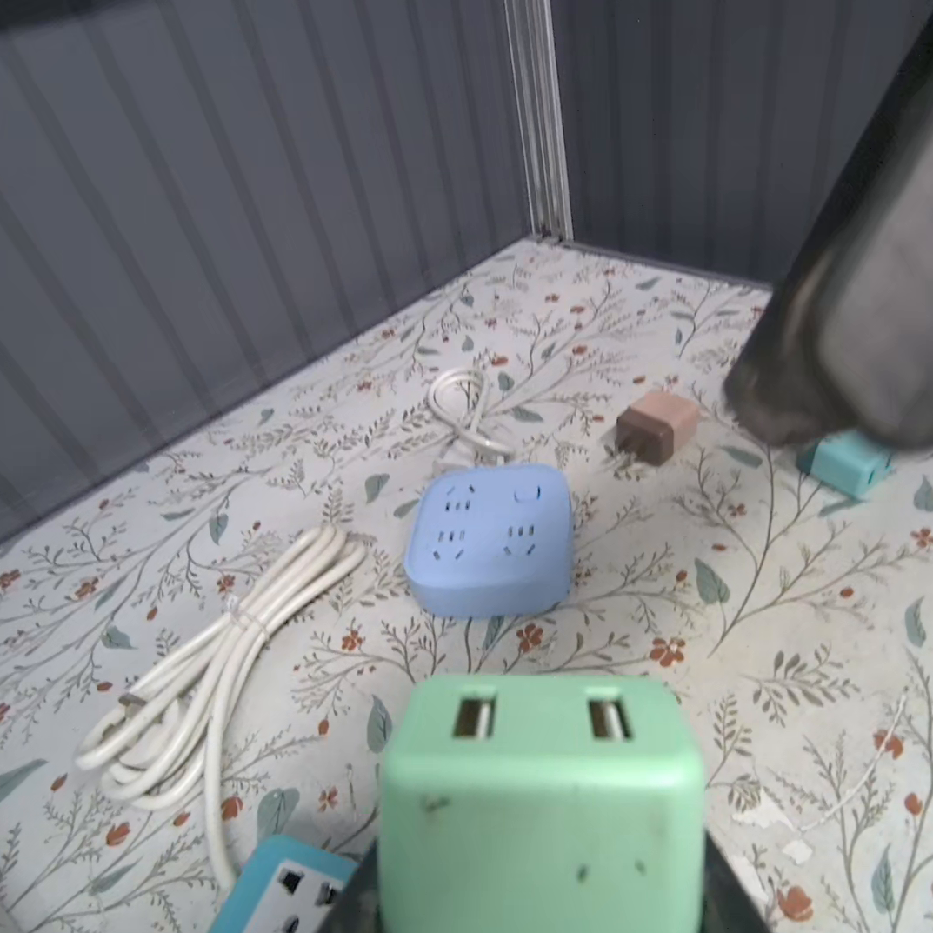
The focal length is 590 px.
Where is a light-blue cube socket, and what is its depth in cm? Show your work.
Position in the image: (487, 563)
Opposite edges: (408, 545), (572, 537)
Span in pixels = √((572 − 408)² + (545 − 537)²) = 164 px
Physical span ≈ 9.7 cm
Distance = focal length × physical span / span in pixels = 590 × 9.7 / 164 = 34.9 cm
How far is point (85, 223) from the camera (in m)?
0.456
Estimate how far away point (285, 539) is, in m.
0.416
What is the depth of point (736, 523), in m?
0.364
